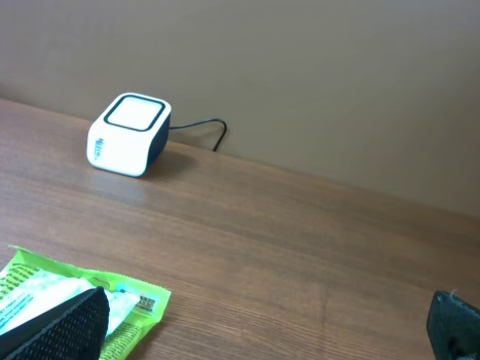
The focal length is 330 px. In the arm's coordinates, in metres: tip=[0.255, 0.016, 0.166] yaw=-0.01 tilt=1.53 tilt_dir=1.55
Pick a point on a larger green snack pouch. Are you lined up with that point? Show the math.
Larger green snack pouch: at (14, 298)
Where the gripper would land if lowered vertically: below the image
Error right in the image ≈ -0.152 m
Error up in the image ≈ 0.100 m
Image right, in the arm's axes = (cos(yaw), sin(yaw)) = (cos(-0.01), sin(-0.01)) = (1.000, -0.010)
Image up, in the arm's axes = (-sin(yaw), cos(yaw)) = (0.010, 1.000)
Move = error right × image right + error up × image up = -0.152 × (1.000, -0.010) + 0.100 × (0.010, 1.000) = (-0.151, 0.102) m
Goal = tip + move = (0.255, 0.016) + (-0.151, 0.102) = (0.104, 0.118) m
Length of the move = √((-0.151)² + 0.102²) = 0.182 m
Lined up (within 0.02 m)? 0.182 ≥ 0.02, so no
